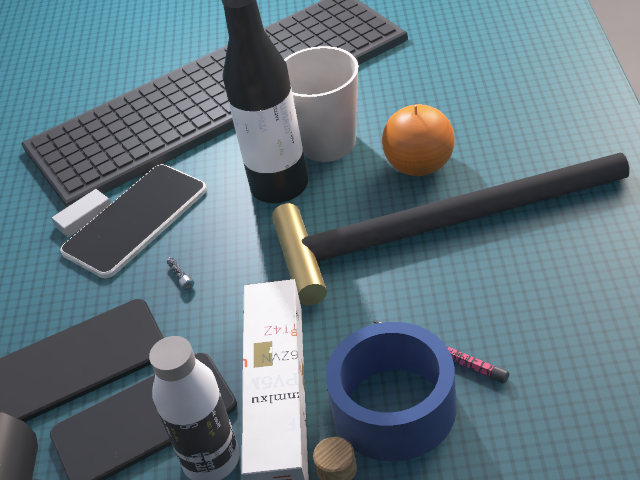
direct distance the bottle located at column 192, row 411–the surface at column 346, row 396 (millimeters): 119
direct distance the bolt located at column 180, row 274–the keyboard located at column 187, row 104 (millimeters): 252
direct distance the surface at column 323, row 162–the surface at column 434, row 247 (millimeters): 170
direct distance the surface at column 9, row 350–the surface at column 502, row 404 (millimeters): 438
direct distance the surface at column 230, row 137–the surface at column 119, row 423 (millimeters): 374
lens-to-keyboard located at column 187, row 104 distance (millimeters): 1086
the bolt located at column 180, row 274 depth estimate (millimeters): 912
